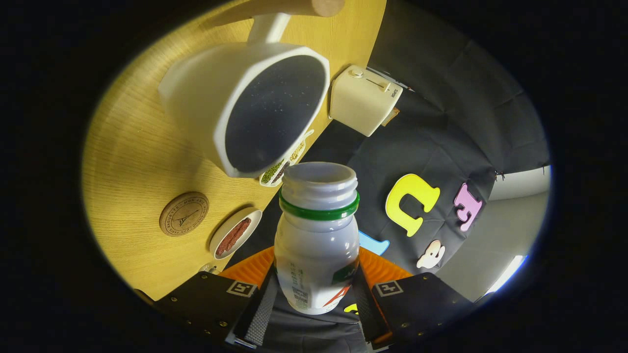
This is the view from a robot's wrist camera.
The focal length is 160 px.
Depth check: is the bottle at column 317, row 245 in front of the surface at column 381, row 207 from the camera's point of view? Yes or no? yes
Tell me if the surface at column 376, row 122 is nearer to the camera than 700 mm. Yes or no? yes
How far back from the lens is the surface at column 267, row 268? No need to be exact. 97 mm
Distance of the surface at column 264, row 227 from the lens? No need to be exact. 750 mm
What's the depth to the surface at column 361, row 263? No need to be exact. 104 mm
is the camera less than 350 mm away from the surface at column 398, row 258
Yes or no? no
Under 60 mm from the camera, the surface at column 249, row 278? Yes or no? no
